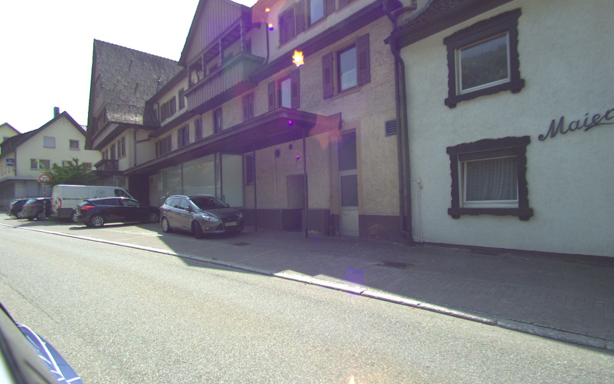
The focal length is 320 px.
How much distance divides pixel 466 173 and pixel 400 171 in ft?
5.23

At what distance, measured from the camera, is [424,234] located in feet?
27.6

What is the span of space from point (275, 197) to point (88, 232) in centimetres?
811

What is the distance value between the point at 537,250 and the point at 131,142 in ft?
84.6

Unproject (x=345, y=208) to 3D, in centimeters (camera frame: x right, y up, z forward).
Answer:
(127, -53, 1061)

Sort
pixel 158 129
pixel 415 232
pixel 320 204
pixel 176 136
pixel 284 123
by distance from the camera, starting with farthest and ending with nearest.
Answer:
pixel 158 129 → pixel 176 136 → pixel 320 204 → pixel 284 123 → pixel 415 232

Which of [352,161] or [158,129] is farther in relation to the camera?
[158,129]

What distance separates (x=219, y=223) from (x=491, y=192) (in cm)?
810

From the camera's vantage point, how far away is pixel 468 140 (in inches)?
299

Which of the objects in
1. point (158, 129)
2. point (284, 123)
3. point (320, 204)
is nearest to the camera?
point (284, 123)

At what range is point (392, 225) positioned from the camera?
359 inches

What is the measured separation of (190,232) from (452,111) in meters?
9.20

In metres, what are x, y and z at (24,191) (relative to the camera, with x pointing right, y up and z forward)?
(-33.13, 0.02, 37.14)

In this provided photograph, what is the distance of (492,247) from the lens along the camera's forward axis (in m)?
7.25

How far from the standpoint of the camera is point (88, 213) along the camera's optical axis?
607 inches

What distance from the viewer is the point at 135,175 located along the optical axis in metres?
23.7

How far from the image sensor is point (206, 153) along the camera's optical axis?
14.9 metres

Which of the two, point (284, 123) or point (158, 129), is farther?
point (158, 129)

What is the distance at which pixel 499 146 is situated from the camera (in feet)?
23.4

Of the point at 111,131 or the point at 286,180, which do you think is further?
the point at 111,131

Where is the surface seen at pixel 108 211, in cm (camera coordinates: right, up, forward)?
(-994, -95, 1598)

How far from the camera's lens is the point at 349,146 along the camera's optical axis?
34.7 feet

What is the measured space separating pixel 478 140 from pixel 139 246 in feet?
32.1
